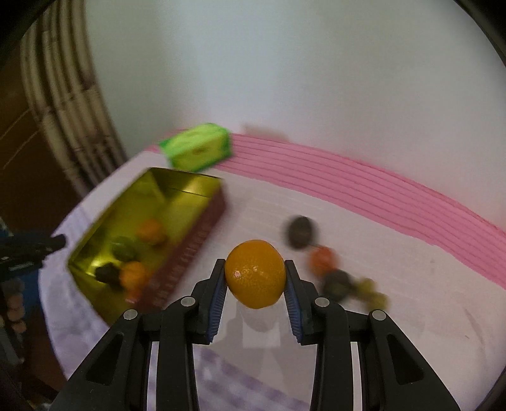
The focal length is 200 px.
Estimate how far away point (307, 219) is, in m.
0.230
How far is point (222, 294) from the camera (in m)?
0.097
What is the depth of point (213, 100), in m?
0.441
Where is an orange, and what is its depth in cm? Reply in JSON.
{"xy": [255, 276], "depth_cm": 9.9}
